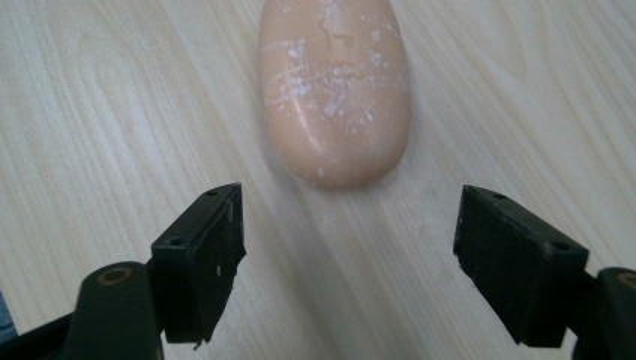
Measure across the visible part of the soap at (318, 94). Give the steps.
Actual span: about 5.8 cm
Edges: (261, 94), (411, 94)
Span in pixels = 411 - 261 = 150 px
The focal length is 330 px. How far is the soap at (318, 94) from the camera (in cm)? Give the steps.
Depth = focal length * actual span / span in pixels = 330 * 5.8 / 150 = 12.8 cm
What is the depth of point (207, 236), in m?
0.070
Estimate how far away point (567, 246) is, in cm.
6.4
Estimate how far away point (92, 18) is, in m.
0.146
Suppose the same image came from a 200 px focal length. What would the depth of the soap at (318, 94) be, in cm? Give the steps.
Depth = focal length * actual span / span in pixels = 200 * 5.8 / 150 = 7.7 cm
